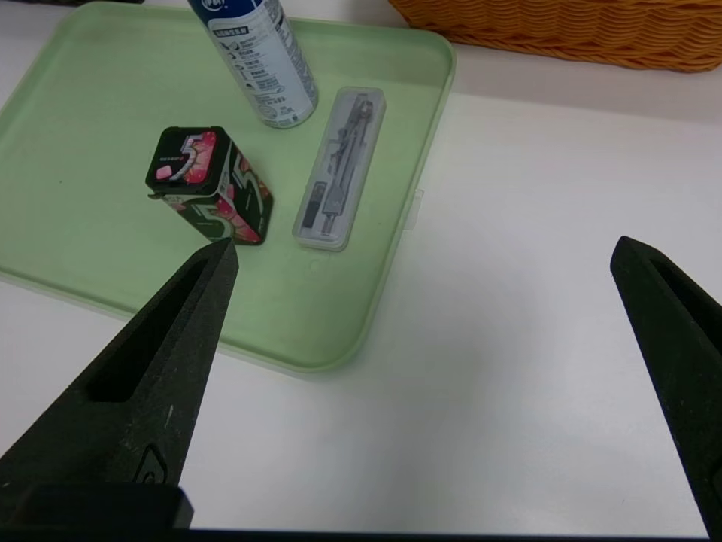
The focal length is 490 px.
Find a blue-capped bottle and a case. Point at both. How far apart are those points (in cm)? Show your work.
Blue-capped bottle: pixel (263, 60), depth ≈ 30.7 cm
Case: pixel (339, 170), depth ≈ 33.2 cm
Offset in the image plane ≈ 7.9 cm
Depth offset = 33.2 - 30.7 = 2.5 cm
Total distance = √(offset in the image plane² + depth offset²) = √(7.9² + 2.5²) = 8.3 cm
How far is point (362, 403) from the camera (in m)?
0.286
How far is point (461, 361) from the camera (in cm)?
28.4
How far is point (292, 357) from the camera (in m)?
0.303
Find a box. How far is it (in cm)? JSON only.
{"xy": [207, 184], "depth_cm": 26.5}
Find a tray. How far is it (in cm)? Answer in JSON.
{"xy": [46, 150], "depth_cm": 41.0}
